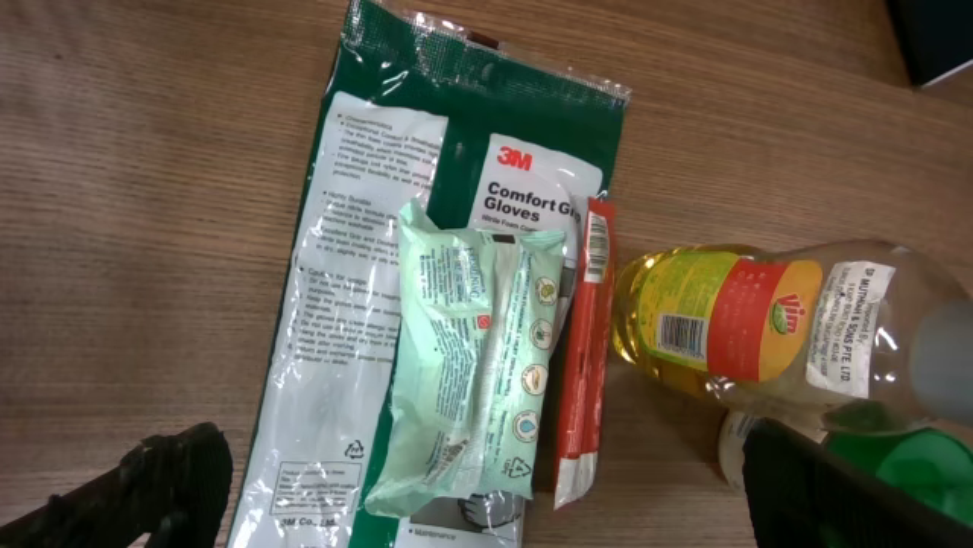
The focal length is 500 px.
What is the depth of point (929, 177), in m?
0.305
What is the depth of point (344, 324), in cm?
20.9
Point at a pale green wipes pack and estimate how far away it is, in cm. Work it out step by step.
Location: (481, 274)
Edge pixels: (450, 495), (482, 231)
Size in the image = sqrt((482 - 450)^2 + (495 - 231)^2) = 266 px
Real size: about 10.7 cm
Depth = focal length * real size / size in the image = 500 * 10.7 / 266 = 20.1 cm
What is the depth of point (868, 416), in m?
0.147
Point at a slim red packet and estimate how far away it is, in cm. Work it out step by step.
Location: (579, 420)
Edge pixels: (572, 500), (601, 201)
Size in the image = sqrt((601 - 572)^2 + (500 - 201)^2) = 300 px
Real size: about 14.2 cm
Depth = focal length * real size / size in the image = 500 * 14.2 / 300 = 23.7 cm
